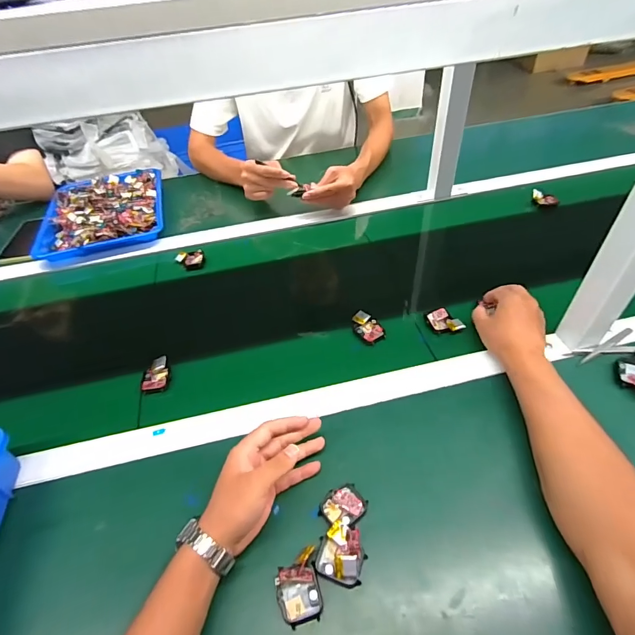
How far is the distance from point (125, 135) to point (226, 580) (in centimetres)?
149.4

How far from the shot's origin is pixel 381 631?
0.345m

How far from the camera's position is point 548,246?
2.604ft

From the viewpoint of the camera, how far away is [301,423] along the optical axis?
0.428 meters

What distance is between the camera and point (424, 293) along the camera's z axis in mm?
984

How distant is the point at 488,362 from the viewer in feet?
1.701

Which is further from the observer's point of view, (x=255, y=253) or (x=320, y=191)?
(x=255, y=253)

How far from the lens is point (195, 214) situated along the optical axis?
2.765 feet

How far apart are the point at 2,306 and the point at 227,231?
56.9 cm

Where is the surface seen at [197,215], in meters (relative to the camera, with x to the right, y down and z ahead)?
(-0.257, -0.218, 0.843)

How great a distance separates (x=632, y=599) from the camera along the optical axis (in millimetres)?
303

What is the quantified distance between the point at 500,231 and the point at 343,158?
47.7cm

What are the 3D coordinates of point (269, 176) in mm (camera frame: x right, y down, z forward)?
(-95, -275, 769)

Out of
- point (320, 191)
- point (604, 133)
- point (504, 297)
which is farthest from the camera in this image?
point (604, 133)

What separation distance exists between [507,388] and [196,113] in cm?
89.1

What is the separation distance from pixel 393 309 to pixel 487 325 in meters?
0.646

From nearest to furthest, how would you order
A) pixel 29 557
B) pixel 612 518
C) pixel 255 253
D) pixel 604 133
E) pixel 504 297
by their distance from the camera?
pixel 612 518 → pixel 29 557 → pixel 504 297 → pixel 255 253 → pixel 604 133

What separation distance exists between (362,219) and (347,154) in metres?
0.199

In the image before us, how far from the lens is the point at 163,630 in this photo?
312 mm

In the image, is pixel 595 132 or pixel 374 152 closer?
pixel 374 152

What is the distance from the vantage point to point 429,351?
56.0 centimetres

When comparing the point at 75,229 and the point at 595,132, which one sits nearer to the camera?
the point at 75,229

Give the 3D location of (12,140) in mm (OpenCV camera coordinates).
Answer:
(-693, -403, 894)
